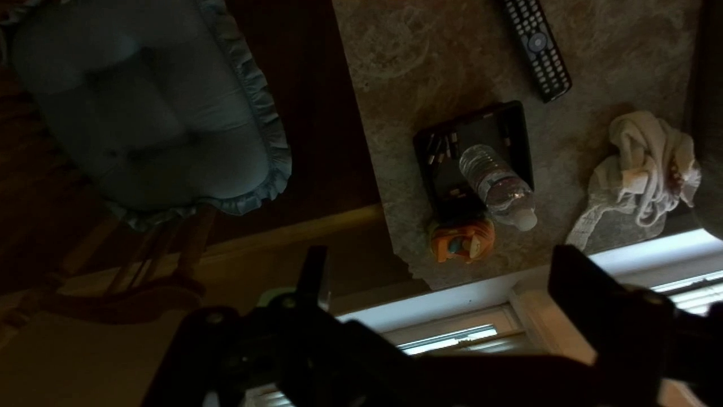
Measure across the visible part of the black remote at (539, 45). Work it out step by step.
True span ≈ 4.4 cm
Edges: (524, 52), (553, 39)
Apparent span = √((553 - 524)² + (52 - 39)²) = 32 px
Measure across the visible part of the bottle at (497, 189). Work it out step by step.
True span ≈ 5.7 cm
Edges: (482, 200), (518, 176)
Apparent span = √((518 - 482)² + (200 - 176)²) = 43 px
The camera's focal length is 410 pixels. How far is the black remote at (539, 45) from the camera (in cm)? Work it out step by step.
Distance = focal length · true span / apparent span = 410 · 4.4 / 32 = 56.4 cm
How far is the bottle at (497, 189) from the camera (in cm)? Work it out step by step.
Distance = focal length · true span / apparent span = 410 · 5.7 / 43 = 54.3 cm
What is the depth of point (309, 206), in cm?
130.2
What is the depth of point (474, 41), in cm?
61.0
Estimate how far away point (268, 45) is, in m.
1.057
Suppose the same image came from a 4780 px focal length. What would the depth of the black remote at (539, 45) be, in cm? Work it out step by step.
Distance = focal length · true span / apparent span = 4780 · 4.4 / 32 = 657.2 cm
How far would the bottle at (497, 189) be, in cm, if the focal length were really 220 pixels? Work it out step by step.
Distance = focal length · true span / apparent span = 220 · 5.7 / 43 = 29.2 cm
